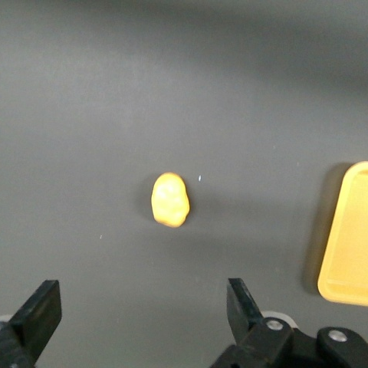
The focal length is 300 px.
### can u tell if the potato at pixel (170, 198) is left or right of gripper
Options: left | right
right

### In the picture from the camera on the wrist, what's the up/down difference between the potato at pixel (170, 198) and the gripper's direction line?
1.2 centimetres up

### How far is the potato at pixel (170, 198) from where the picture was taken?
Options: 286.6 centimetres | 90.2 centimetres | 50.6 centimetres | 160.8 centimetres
50.6 centimetres

